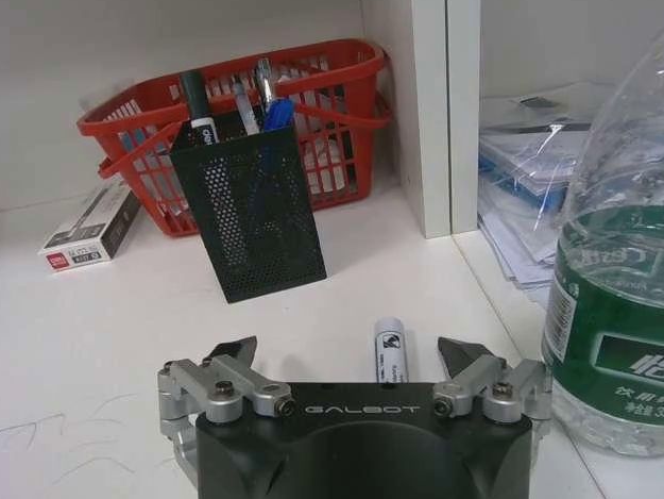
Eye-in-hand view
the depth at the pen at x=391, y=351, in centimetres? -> 20.6 cm
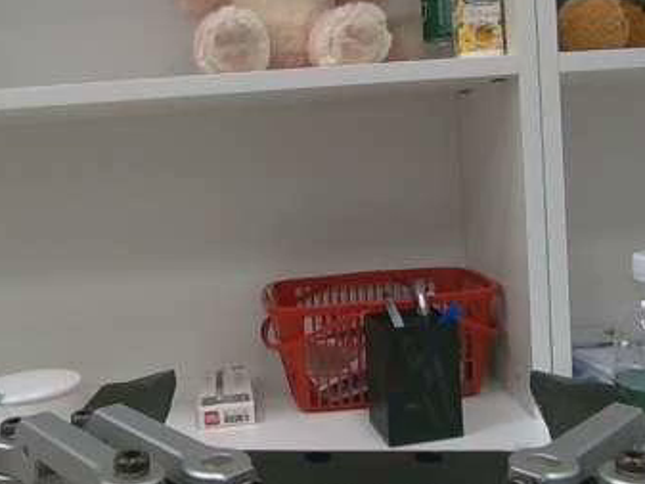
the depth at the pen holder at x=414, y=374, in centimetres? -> 68.1 cm
